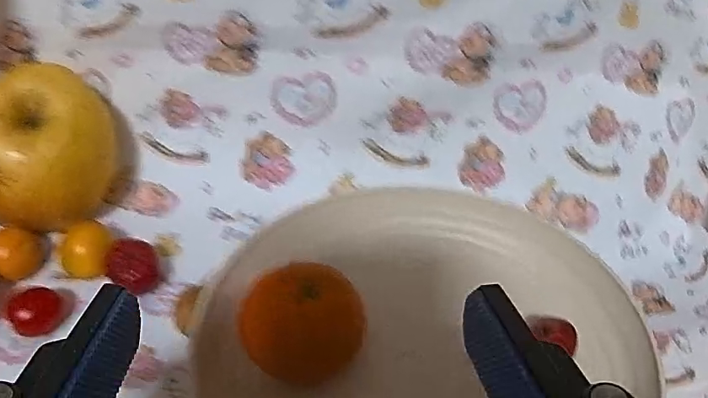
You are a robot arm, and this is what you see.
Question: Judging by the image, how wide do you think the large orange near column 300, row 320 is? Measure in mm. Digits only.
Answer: 48

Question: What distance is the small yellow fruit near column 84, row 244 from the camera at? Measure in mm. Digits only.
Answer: 232

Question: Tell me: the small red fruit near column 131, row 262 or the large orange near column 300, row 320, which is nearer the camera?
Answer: large orange

